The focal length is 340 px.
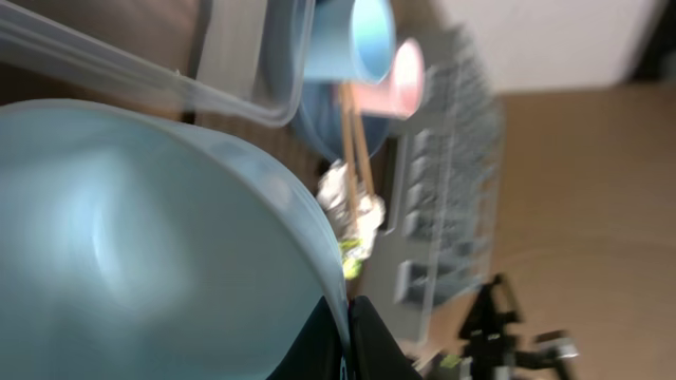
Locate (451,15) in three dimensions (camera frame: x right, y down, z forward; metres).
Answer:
(0.235, -0.372, 0.721)

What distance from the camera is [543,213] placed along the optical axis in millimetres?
966

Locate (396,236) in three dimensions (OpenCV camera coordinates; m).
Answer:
(0.081, 0.066, 0.497)

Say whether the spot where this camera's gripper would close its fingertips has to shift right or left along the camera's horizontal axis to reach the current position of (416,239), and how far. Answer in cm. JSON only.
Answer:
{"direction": "right", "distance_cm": 10.8}

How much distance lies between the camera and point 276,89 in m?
0.20

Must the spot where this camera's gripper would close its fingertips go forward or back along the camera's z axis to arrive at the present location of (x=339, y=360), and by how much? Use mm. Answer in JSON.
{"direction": "back", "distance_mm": 29}

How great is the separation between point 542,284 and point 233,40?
1.02 m

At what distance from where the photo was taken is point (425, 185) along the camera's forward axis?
49.2cm

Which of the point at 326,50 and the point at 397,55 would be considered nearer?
the point at 326,50

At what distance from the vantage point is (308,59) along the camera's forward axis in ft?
0.98

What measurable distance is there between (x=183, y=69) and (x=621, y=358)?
3.682 ft

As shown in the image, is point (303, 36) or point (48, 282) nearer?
point (48, 282)

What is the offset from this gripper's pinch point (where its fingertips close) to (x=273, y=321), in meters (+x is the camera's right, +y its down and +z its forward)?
(-0.024, 0.015, 0.032)

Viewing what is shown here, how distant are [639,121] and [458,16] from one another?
0.59m

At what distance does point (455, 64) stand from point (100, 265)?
0.49 metres

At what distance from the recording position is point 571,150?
95.4cm

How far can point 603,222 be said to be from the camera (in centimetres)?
89.3

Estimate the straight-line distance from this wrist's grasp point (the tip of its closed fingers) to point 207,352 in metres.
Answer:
0.07

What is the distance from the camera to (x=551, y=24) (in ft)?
2.33

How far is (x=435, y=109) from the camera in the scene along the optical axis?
19.33 inches

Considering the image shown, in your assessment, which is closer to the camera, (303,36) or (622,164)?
(303,36)

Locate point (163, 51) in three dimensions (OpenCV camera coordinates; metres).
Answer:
(-0.118, -0.093, 0.227)

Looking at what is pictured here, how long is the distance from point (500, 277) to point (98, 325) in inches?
21.17

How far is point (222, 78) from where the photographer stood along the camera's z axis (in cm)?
22.6

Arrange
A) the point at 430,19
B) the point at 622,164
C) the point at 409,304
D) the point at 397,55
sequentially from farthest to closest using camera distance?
the point at 622,164
the point at 430,19
the point at 409,304
the point at 397,55

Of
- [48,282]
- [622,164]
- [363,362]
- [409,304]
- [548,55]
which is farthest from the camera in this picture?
[622,164]

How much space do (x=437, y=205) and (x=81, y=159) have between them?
431 millimetres
